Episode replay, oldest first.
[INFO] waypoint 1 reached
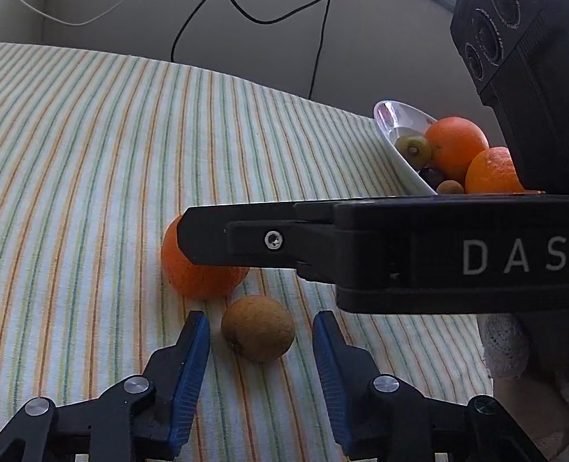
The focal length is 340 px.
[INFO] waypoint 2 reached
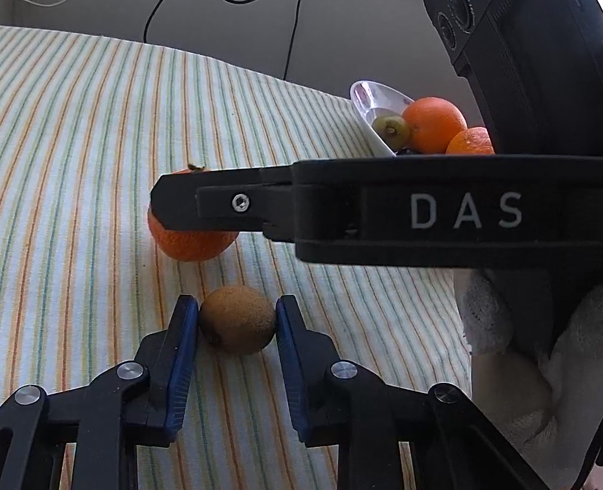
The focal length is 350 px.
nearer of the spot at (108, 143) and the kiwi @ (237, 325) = the kiwi @ (237, 325)
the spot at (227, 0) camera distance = 14 in
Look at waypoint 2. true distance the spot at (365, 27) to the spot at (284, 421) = 21 in
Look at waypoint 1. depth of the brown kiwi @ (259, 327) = 5 in
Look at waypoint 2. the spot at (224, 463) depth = 4 in
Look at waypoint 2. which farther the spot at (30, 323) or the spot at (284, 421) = the spot at (284, 421)
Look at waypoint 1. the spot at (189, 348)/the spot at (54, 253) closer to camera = the spot at (189, 348)
